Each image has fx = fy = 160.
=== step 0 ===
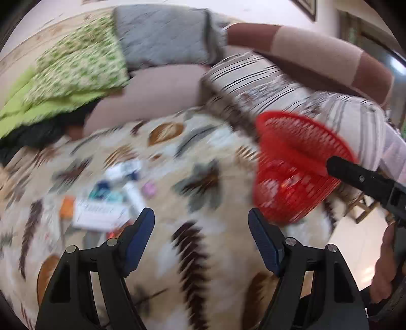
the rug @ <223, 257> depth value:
233 mm
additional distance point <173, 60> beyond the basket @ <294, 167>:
427 mm
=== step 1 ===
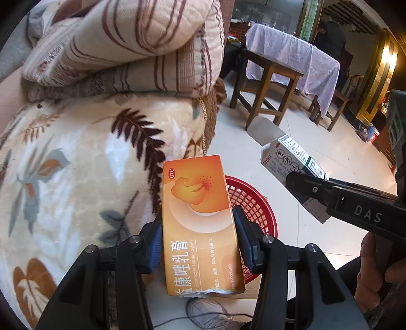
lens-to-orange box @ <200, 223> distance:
91 mm
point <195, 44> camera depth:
212 mm
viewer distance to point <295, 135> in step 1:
1041 mm
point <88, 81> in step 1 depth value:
258 mm
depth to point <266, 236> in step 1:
76 mm
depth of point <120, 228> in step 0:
238 mm
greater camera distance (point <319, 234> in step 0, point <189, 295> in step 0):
Point <319, 234> in step 0
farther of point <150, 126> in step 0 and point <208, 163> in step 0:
Point <150, 126> in step 0
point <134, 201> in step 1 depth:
169 mm
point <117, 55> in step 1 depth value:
155 mm
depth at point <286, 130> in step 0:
305 mm
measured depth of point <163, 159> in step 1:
219 mm
